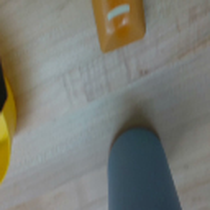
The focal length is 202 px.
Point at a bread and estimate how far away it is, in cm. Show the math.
Location: (120, 22)
Endpoints: (98, 26), (143, 18)
Size in the image = sqrt((143 - 98)^2 + (26 - 18)^2) = 46 px
Actual size ≈ 4.4 cm
Distance = focal length * actual size / size in the image = 202 * 4.4 / 46 = 19.3 cm
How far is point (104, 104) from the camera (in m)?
0.246
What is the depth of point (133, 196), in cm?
19.0
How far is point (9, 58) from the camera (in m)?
0.228
